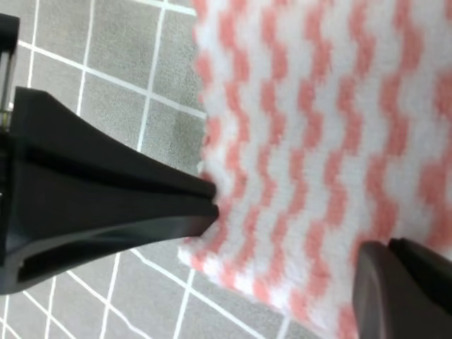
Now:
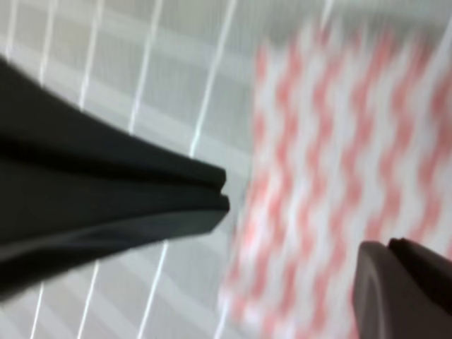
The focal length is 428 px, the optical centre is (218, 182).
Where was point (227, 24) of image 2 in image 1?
out of view
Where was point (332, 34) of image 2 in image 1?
out of view
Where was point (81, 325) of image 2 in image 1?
[53, 289]
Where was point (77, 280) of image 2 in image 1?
hidden
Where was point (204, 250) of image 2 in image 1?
hidden
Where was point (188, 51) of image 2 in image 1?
out of view
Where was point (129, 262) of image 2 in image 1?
hidden
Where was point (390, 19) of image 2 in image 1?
out of view
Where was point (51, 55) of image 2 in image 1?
out of view
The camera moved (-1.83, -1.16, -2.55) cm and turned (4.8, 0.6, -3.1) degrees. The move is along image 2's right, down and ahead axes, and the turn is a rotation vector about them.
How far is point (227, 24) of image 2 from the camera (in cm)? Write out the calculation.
Same point in image 1: out of view, so can't triangulate
Estimated depth ≈ 20.8 cm
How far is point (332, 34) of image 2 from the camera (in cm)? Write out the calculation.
Same point in image 1: out of view, so can't triangulate
Estimated depth ≈ 17.8 cm
